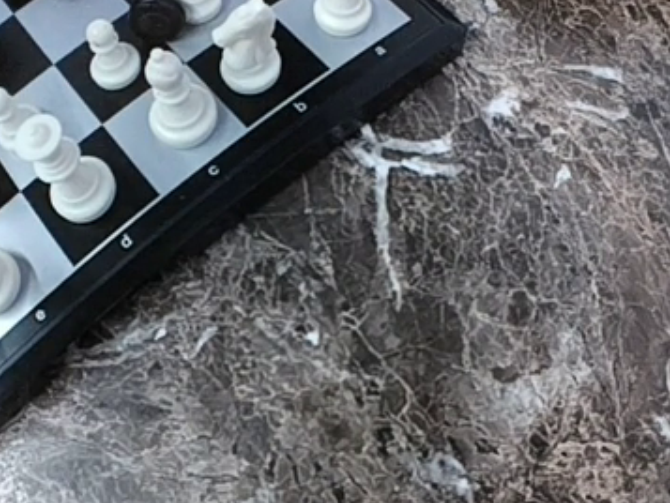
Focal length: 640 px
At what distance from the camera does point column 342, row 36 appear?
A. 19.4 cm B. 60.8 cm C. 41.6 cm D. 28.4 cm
A.
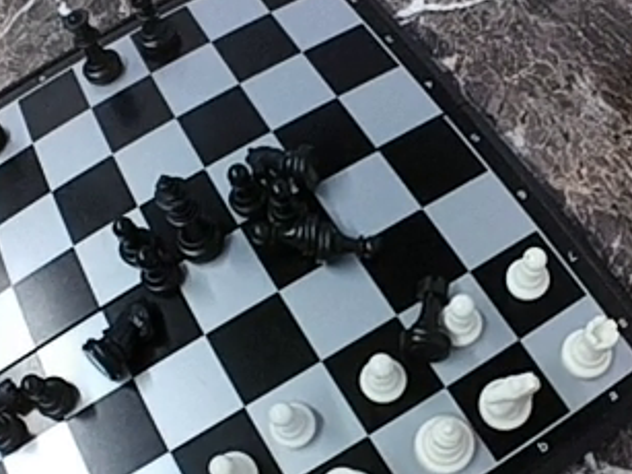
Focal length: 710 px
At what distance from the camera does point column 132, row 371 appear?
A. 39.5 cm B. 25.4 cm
B.
